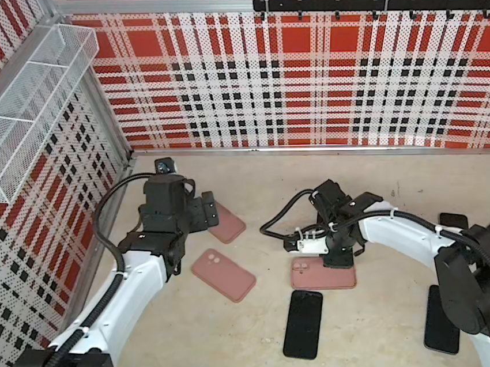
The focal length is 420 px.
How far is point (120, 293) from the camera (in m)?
0.517
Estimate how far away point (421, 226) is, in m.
0.635
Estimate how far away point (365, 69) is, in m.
1.086
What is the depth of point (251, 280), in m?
0.970
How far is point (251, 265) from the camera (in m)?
0.997
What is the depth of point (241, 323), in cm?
90.9
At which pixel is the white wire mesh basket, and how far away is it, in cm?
(0, 155), 71.1 cm
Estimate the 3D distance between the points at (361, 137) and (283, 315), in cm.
59.8
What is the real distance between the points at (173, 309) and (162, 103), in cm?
55.6
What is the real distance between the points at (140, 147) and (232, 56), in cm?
43.7
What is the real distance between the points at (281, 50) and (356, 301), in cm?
62.1
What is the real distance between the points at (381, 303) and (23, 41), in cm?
91.9
